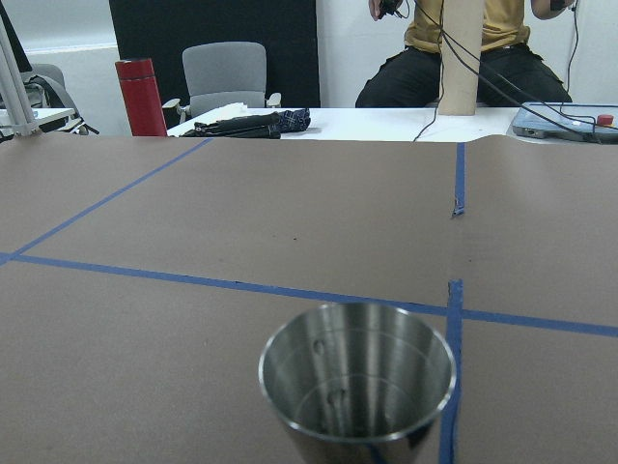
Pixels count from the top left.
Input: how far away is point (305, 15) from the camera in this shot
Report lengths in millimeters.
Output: About 2243 millimeters.
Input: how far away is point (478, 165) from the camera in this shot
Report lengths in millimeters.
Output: About 556 millimeters.
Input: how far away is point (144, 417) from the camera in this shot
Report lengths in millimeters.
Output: About 248 millimeters.
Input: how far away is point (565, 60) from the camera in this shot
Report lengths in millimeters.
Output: About 2165 millimeters.
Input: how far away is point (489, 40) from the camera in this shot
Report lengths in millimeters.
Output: About 1454 millimeters.
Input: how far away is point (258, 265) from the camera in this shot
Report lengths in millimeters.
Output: About 384 millimeters.
